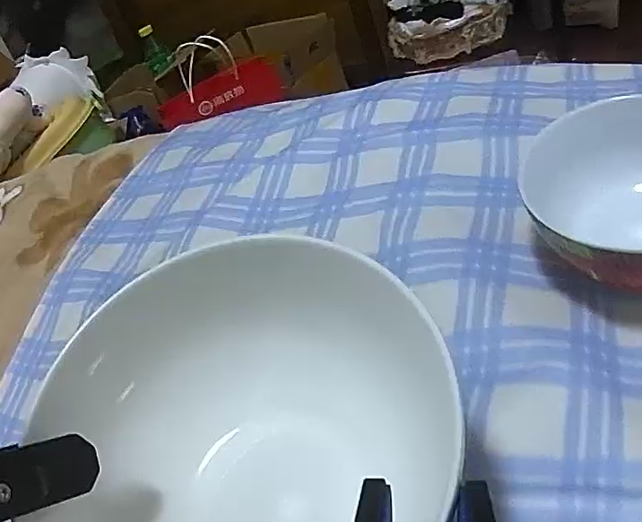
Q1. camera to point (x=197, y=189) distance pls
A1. Approximately 40.8 centimetres.

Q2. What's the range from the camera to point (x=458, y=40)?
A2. Approximately 112.8 centimetres.

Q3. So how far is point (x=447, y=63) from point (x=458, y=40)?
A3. Approximately 5.7 centimetres.

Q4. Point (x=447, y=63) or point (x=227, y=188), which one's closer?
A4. Point (x=227, y=188).

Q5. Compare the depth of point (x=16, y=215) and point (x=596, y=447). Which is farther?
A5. Point (x=16, y=215).

